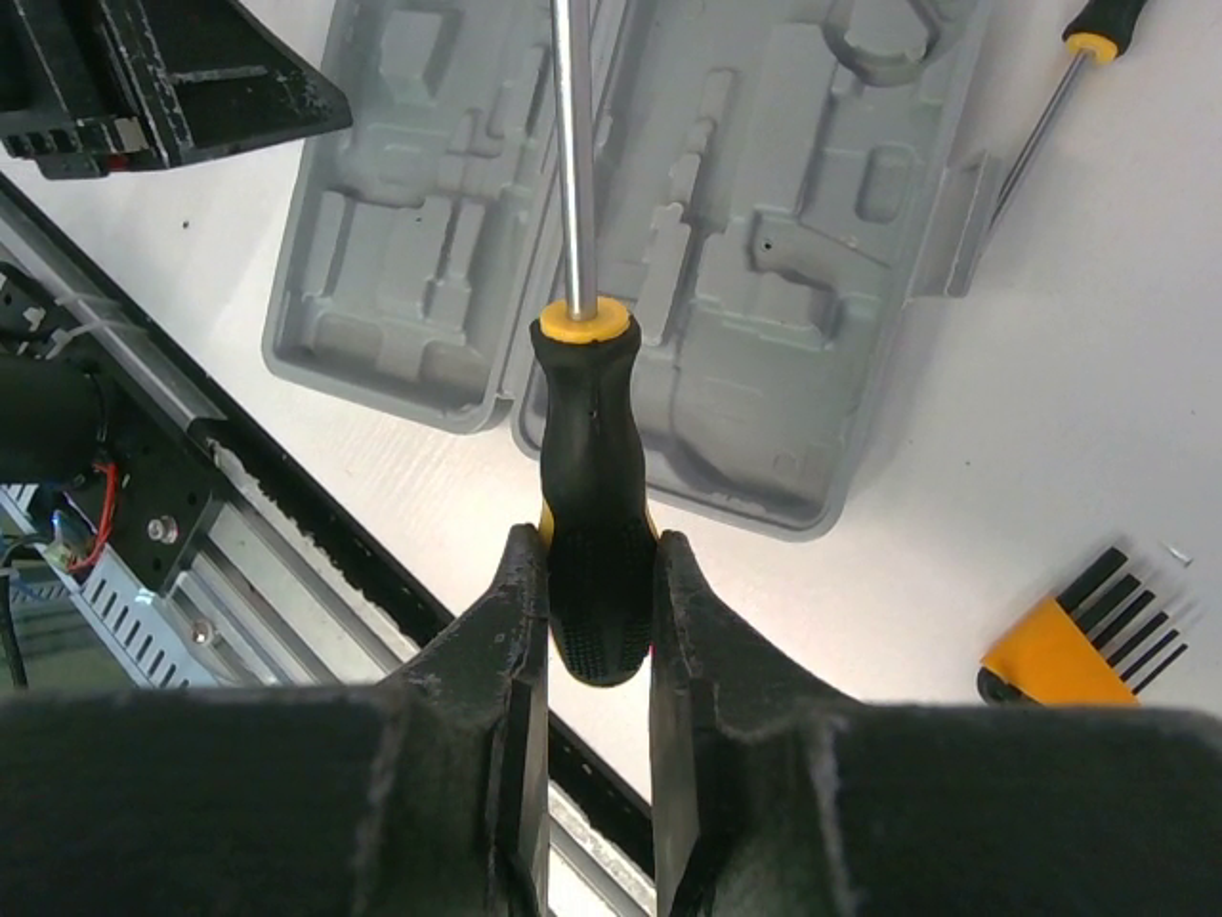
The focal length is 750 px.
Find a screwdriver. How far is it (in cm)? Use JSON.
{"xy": [600, 535], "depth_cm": 13.1}
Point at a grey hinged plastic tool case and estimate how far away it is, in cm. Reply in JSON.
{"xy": [783, 201], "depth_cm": 24.2}
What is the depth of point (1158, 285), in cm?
21.8
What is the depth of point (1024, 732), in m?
0.033
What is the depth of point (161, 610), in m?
0.366
